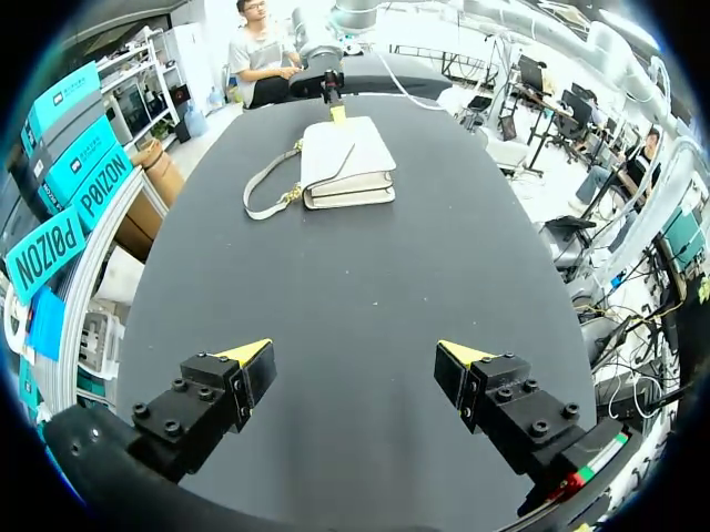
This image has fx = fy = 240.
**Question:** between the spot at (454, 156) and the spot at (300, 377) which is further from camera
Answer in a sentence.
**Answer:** In terms of distance to the camera, between the spot at (454, 156) and the spot at (300, 377) the larger belongs to the spot at (454, 156).

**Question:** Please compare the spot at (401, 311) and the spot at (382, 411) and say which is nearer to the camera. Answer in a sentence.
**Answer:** Of the spot at (401, 311) and the spot at (382, 411), the lower depth value goes to the spot at (382, 411).

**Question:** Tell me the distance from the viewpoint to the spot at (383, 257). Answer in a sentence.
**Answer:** From the lens, the spot at (383, 257) is about 11.3 inches away.

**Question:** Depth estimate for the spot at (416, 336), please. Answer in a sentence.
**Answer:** From where the picture was taken, the spot at (416, 336) is about 9.2 inches away.

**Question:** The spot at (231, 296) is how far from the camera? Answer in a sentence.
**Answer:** Measured from the camera, the spot at (231, 296) is 10.3 inches away.

